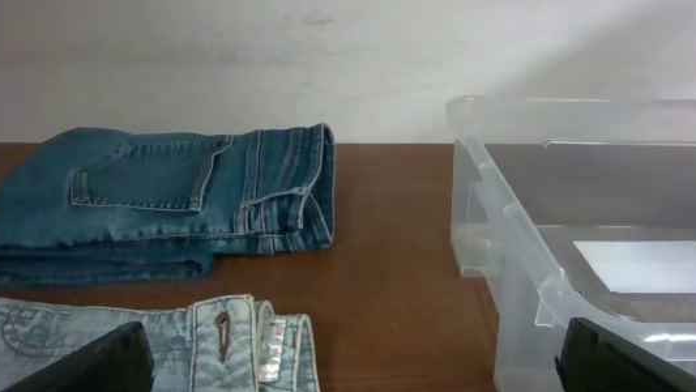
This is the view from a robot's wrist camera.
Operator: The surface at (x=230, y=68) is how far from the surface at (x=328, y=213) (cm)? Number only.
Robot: 29.4
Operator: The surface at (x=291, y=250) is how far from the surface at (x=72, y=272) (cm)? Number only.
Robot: 18.5
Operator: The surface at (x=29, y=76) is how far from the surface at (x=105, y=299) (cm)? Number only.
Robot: 42.6
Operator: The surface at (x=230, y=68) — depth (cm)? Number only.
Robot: 58.3
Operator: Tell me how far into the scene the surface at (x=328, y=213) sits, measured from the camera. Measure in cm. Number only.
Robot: 41.1
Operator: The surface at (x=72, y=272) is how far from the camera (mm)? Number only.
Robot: 364
